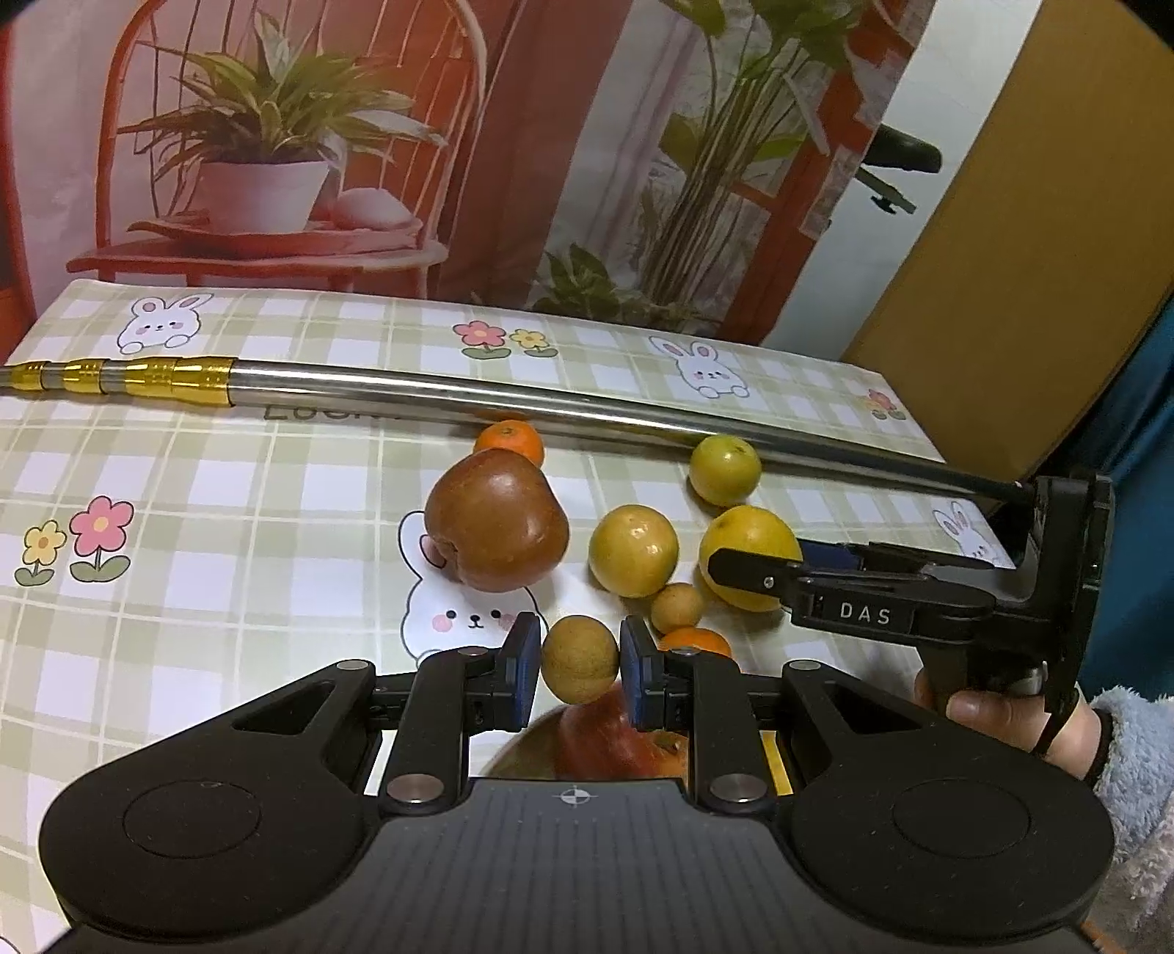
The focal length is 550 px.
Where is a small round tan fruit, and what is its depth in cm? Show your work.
Location: (580, 660)
Opposite edges: (578, 703), (582, 615)
Size in the image = √((582 − 578)² + (703 − 615)²) = 88 px
Real size ≈ 2.5 cm
Distance = focal length × real size ÷ size in the image = 550 × 2.5 ÷ 88 = 15.6 cm
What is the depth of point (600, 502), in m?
0.333
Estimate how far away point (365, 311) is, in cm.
39.5
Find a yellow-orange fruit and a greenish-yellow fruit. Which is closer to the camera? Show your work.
Yellow-orange fruit: pixel (634, 550), depth ≈ 26.7 cm
Greenish-yellow fruit: pixel (726, 470), depth ≈ 33.6 cm
Comparison: 26.7 < 33.6
Closer: yellow-orange fruit
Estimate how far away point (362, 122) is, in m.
0.420
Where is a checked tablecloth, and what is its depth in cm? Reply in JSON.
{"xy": [220, 528], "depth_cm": 23.8}
